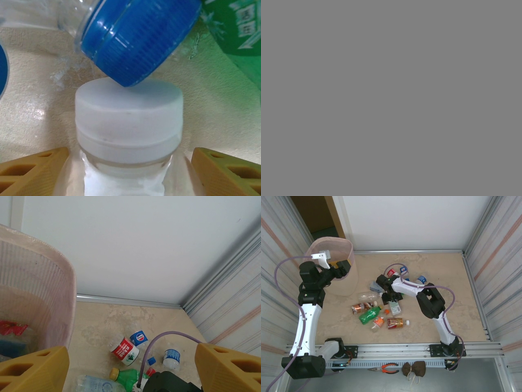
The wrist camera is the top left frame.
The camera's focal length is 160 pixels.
how far to the green plastic bottle at pixel (x=240, y=28) from gripper tips in each direction
A: right by 2.7 cm, down by 7.0 cm, back by 2.6 cm B: left by 2.7 cm, up by 7.0 cm, back by 2.6 cm C: right by 2.7 cm, up by 7.0 cm, back by 2.6 cm D: left by 2.7 cm, down by 7.0 cm, back by 2.6 cm
C
Determine whether the white cap at pixel (x=128, y=110) is within 9 cm of the end-effector fingertips.
A: Yes B: No
A
